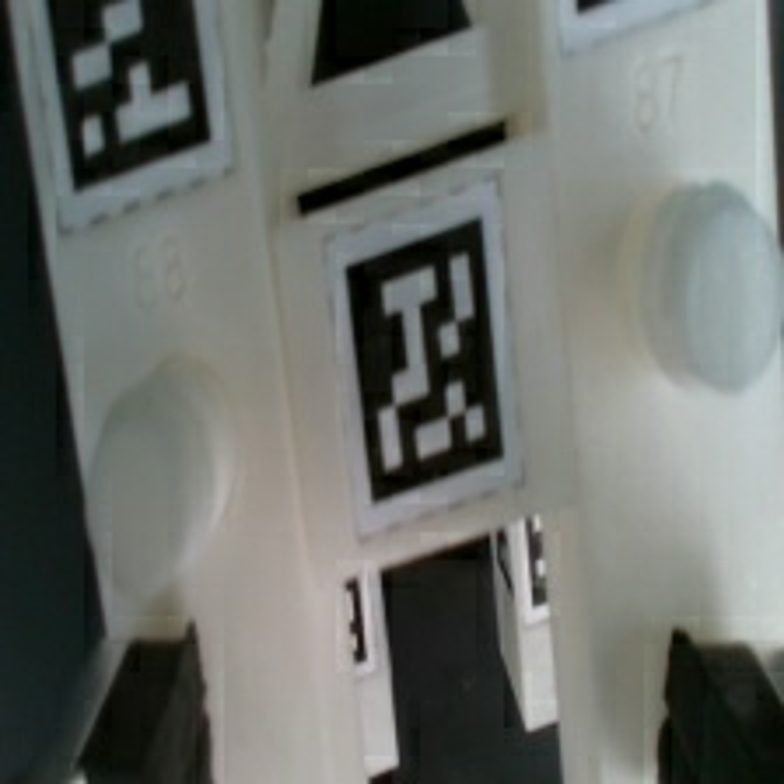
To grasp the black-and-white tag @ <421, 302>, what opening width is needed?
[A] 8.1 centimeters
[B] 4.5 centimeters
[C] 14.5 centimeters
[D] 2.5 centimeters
[D] 2.5 centimeters
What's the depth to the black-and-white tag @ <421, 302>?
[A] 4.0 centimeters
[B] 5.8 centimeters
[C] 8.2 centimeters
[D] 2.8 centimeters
[C] 8.2 centimeters
